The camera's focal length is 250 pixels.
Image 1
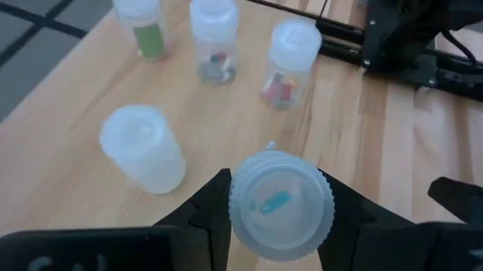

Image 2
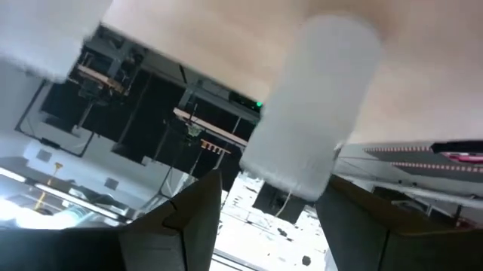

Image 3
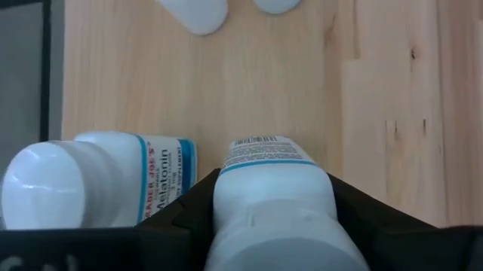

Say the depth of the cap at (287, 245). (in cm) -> I'd say 5.5 cm.
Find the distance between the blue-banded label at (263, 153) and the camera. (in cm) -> It's 9.3 cm away.
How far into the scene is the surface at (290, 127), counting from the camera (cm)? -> I'd say 14.4 cm.
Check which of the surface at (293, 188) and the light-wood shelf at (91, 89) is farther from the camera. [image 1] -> The light-wood shelf at (91, 89), it's more distant.
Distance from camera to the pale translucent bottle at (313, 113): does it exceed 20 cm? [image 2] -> No.
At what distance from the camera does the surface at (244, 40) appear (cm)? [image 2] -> 13.4 cm from the camera.
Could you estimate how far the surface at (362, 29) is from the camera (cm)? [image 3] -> About 27.1 cm.
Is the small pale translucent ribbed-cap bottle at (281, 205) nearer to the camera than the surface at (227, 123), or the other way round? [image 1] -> Should be the small pale translucent ribbed-cap bottle at (281, 205).
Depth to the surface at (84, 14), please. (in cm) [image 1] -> Maybe 153.5 cm.
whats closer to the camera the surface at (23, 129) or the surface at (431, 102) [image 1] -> The surface at (23, 129) sits closer.
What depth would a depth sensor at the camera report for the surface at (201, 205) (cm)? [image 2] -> Somewhere near 7.4 cm.
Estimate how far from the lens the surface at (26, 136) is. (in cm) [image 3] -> Maybe 143.9 cm.
